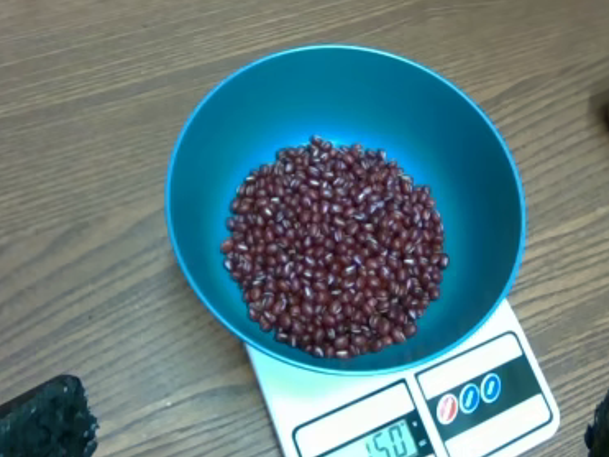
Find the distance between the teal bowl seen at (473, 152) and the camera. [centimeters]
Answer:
27.7 centimeters.
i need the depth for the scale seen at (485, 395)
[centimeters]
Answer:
29.3 centimeters.
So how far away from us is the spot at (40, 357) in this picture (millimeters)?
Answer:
306 millimeters.
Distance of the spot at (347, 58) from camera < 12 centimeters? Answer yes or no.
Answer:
No.
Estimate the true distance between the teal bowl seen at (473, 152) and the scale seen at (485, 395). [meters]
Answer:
0.136 meters.
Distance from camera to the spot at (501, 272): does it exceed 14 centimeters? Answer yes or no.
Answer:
Yes.
